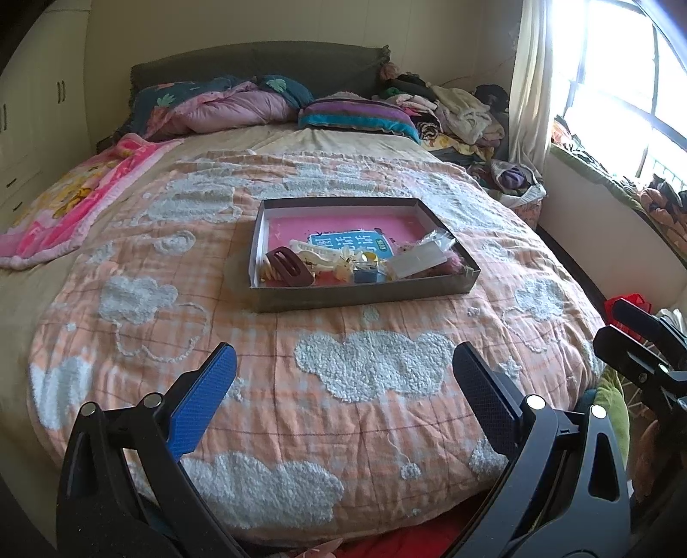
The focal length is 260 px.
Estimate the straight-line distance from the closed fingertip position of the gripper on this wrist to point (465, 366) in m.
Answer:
0.061

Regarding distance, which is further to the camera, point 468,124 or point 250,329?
point 468,124

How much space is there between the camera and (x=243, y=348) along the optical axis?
257mm

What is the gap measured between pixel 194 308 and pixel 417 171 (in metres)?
0.729

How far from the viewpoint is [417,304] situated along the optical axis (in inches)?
13.02

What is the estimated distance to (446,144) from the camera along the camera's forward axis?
1556 mm

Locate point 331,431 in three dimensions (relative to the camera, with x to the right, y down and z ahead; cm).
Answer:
(-1.0, 14.2, 20.7)

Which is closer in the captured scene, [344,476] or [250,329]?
[344,476]

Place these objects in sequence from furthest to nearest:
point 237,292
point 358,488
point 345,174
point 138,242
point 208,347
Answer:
point 345,174 > point 138,242 > point 237,292 > point 208,347 > point 358,488

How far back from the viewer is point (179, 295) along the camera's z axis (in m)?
0.295

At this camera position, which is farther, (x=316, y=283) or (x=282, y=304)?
(x=316, y=283)

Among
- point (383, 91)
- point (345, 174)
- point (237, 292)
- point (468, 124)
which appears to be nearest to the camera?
point (237, 292)

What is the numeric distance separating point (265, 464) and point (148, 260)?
34.7 centimetres

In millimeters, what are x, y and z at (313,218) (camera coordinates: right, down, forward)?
(-53, -98, 464)

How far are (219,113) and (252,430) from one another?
4.471ft

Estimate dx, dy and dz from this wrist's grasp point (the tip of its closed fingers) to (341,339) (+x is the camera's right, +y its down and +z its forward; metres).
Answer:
(-0.001, 0.038, 0.155)

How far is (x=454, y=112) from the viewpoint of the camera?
147.2cm

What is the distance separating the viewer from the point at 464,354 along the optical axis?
0.324 feet

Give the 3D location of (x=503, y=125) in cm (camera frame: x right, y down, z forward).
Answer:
(119.0, -110.1, 146.9)

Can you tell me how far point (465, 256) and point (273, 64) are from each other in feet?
6.798

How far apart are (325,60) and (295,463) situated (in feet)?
7.493

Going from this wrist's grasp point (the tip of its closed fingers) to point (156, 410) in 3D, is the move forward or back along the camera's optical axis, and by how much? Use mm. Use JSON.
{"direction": "back", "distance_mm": 73}

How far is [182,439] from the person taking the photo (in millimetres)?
58

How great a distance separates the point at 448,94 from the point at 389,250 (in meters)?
1.909

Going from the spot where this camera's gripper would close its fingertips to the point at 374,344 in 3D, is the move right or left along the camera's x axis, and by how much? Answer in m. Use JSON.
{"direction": "right", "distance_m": 0.035}

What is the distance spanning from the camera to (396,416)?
223 millimetres

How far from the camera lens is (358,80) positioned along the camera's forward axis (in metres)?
1.680
